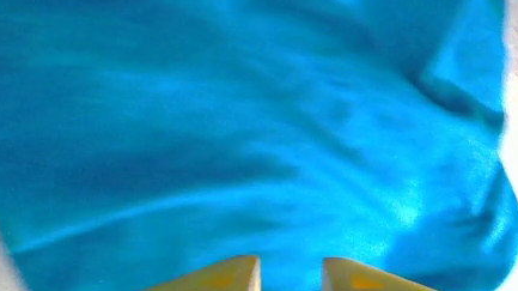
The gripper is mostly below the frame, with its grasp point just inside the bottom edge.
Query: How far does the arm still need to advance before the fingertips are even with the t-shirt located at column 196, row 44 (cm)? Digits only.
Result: 8.7
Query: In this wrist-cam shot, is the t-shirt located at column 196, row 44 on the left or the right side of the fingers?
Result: left
